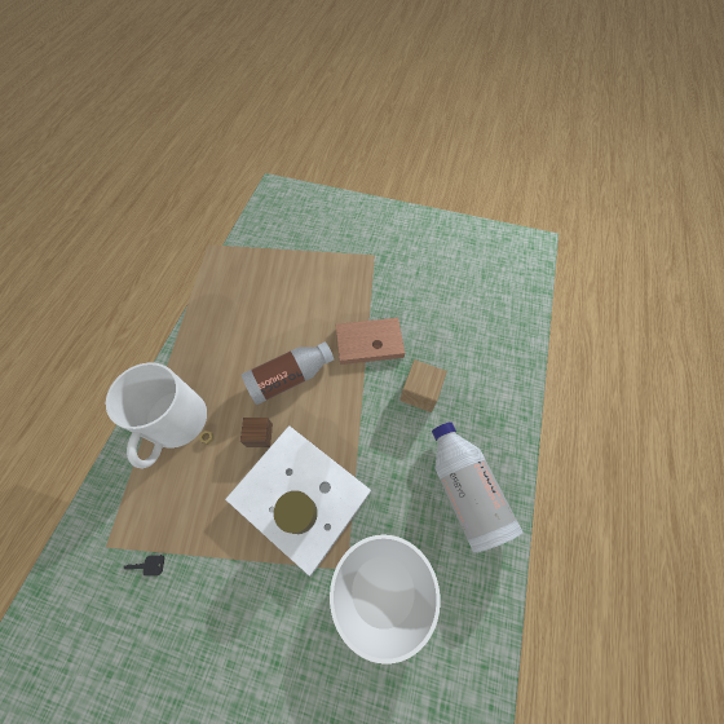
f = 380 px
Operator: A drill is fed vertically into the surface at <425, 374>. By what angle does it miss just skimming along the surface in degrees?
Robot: 90°
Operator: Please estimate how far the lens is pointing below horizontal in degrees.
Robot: 64°
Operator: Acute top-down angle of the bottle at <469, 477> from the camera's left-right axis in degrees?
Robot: 69°
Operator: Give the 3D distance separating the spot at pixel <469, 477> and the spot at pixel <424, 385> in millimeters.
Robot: 130 mm
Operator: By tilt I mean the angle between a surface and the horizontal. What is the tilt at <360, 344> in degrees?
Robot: 0°
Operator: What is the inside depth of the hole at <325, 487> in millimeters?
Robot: 14 mm
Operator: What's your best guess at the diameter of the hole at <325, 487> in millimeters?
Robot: 15 mm
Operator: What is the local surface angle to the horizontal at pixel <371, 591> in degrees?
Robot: 0°
